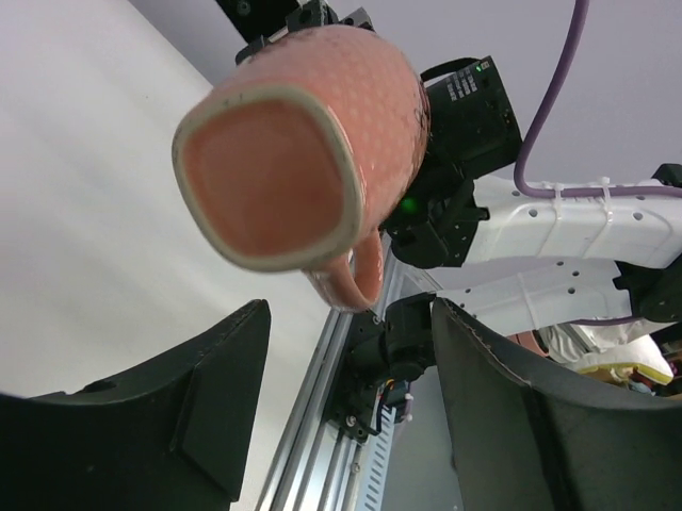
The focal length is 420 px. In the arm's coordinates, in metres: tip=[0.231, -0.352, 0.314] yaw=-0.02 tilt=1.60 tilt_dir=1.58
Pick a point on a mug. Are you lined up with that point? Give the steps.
Mug: pixel (308, 139)
Going straight down, the gripper lands at: (92, 474)
Gap right in the image ≈ -0.053 m (measured parallel to the ground, though from here the point appears right of the landing spot)
Gap up in the image ≈ 0.000 m
Image right, in the arm's axes = (cos(yaw), sin(yaw)) = (cos(-0.02), sin(-0.02)) = (1.000, -0.020)
Image up, in the arm's axes = (-sin(yaw), cos(yaw)) = (0.020, 1.000)
Move = gap right × image right + gap up × image up = -0.053 × (1.000, -0.020) + 0.000 × (0.020, 1.000) = (-0.053, 0.001) m
Goal = tip + move = (0.231, -0.352) + (-0.053, 0.001) = (0.178, -0.351) m
Length of the move = √((-0.053)² + 0.001²) = 0.053 m
Lined up (within 0.02 m)? 0.053 ≥ 0.02, so no
